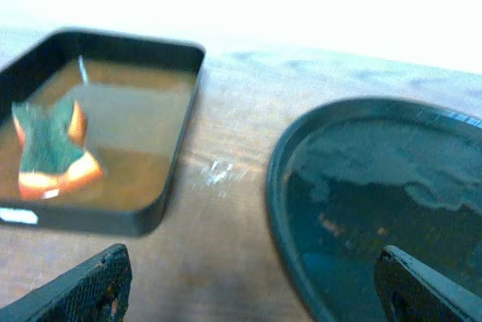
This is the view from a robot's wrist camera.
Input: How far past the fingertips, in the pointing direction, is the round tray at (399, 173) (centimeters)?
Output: 20.4 cm
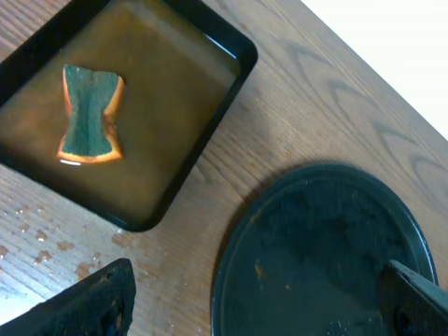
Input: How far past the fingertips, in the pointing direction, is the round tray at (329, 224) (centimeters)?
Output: 27.2 cm
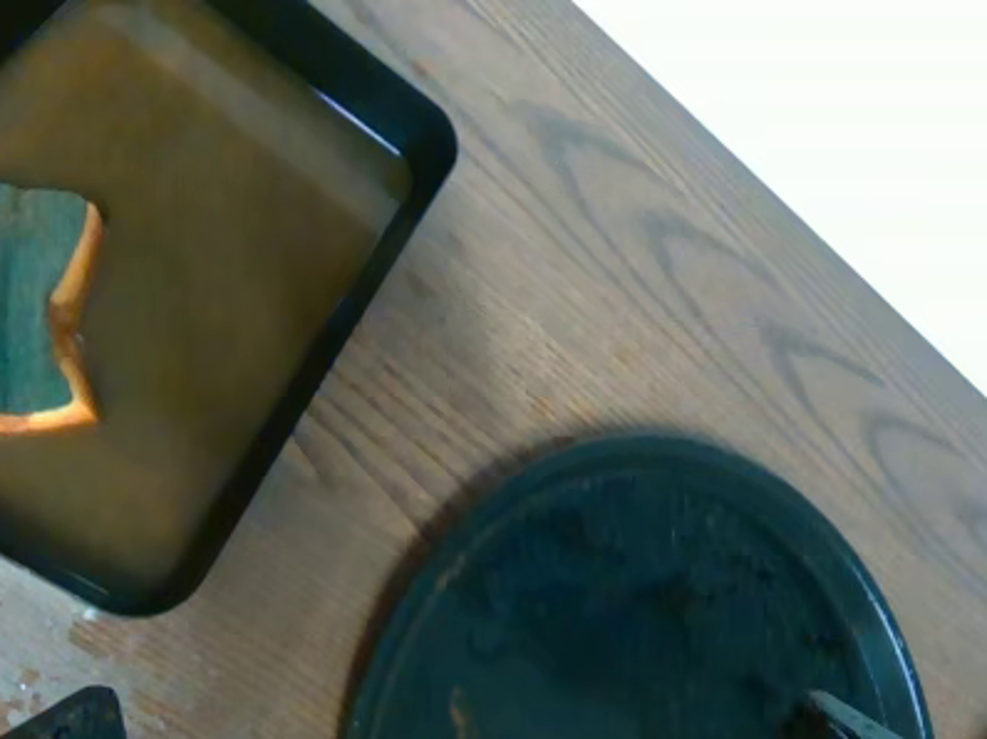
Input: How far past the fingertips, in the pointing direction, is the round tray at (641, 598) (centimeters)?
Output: 26.9 cm
